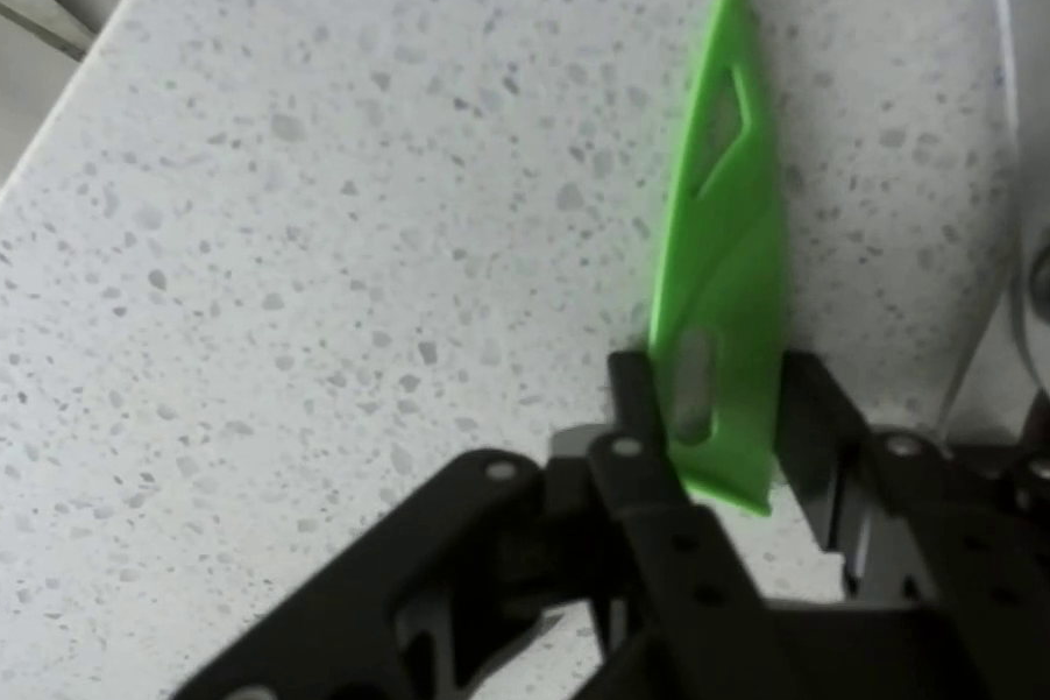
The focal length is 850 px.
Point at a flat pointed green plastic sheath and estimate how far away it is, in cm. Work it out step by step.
Position in the image: (735, 228)
Edges: (661, 242), (788, 251)
Size in pixels = √((788 − 661)² + (251 − 242)²) = 127 px
Real size ≈ 2.4 cm
Distance from the camera = focal length × real size / size in pixels = 850 × 2.4 / 127 = 16.1 cm
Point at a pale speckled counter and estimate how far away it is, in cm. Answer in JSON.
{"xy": [327, 253], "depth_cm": 15.9}
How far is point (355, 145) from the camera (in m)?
0.149
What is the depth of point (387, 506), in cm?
18.8
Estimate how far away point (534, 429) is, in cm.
17.7
